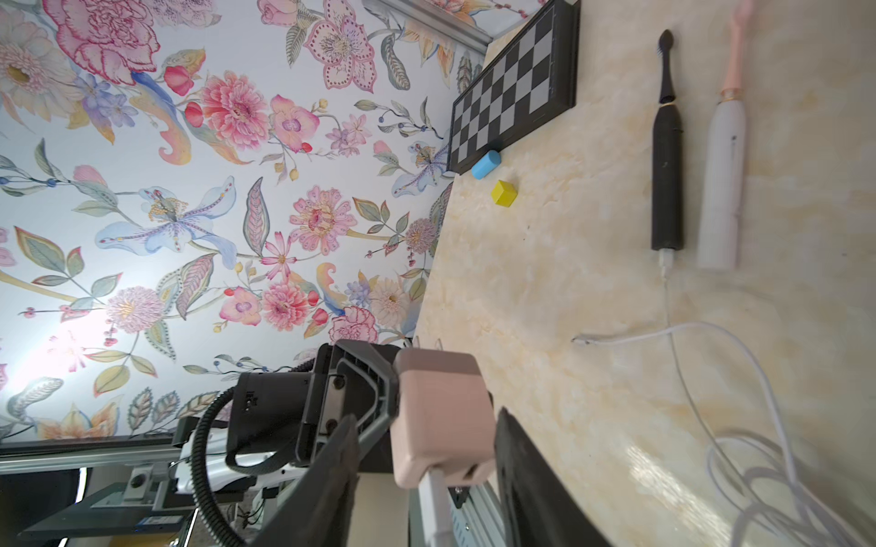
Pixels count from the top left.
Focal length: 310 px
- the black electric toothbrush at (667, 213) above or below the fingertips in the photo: above
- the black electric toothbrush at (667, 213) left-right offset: right by 22 cm
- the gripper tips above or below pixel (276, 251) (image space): below
